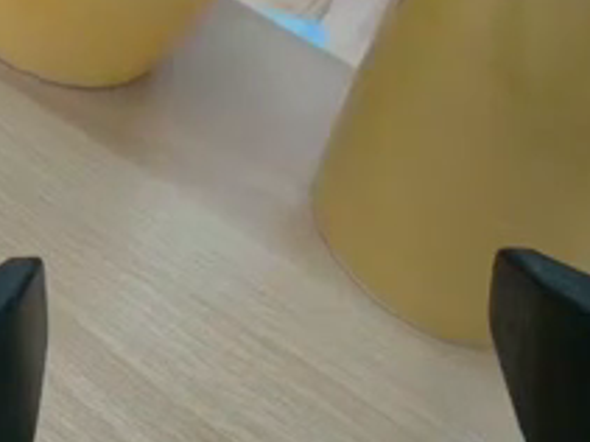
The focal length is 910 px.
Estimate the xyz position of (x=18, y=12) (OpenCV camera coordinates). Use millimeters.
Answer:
(-73, -54, 227)

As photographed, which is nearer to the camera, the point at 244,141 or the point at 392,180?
the point at 392,180

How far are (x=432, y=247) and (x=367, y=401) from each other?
0.039 m

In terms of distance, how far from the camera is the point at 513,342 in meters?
0.106

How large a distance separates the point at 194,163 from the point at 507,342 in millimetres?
150

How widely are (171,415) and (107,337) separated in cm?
2.2

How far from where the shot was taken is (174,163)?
0.794 ft

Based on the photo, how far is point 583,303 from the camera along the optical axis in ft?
0.302

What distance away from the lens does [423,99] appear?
204mm

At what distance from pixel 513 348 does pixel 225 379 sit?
102 mm

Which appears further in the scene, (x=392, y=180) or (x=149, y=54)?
(x=149, y=54)

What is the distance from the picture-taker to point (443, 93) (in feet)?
0.653

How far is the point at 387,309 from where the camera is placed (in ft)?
0.775

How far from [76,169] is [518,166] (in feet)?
0.345

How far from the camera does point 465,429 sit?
219 millimetres

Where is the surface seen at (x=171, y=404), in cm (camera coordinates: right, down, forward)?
(-2.6, 3.7, 18.8)

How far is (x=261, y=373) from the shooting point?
0.204 meters

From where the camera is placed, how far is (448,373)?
23.0 cm

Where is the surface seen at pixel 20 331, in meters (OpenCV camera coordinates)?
(-0.028, 0.011, 0.091)
